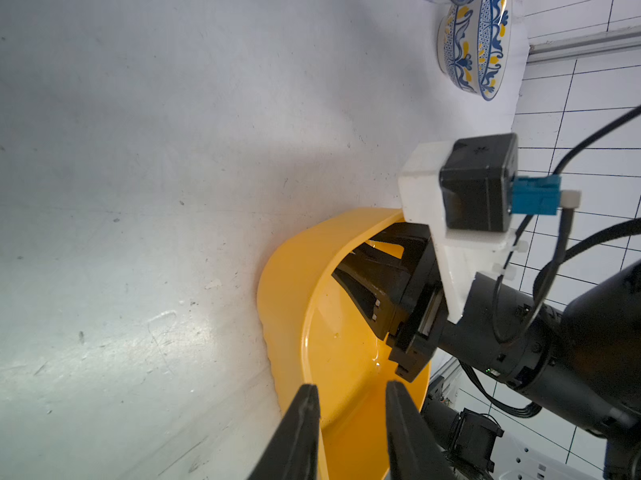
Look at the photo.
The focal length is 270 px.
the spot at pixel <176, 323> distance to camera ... 159 mm.
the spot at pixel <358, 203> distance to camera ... 256 mm.
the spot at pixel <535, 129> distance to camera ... 597 mm.
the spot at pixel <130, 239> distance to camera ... 135 mm.
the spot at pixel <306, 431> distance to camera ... 69 mm.
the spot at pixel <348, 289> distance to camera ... 196 mm.
